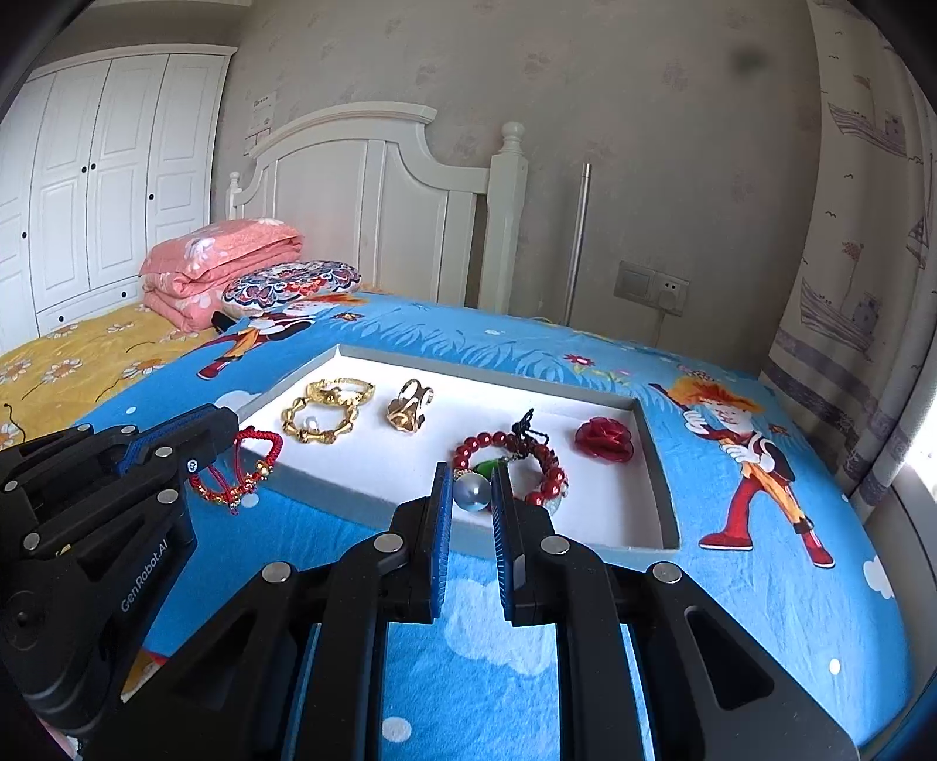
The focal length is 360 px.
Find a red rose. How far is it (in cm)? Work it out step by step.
Position in the image: (603, 437)
Edge pixels: (600, 457), (611, 418)
Size in the image = sqrt((611 - 600)^2 + (457 - 418)^2) = 41 px
Real size ≈ 3.1 cm
Depth = focal length * real size / size in the image = 360 * 3.1 / 41 = 27.2 cm
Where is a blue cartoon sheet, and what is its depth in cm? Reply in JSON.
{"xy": [743, 556], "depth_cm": 17.8}
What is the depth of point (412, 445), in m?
0.26
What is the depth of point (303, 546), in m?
0.17
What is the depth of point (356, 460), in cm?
24.2
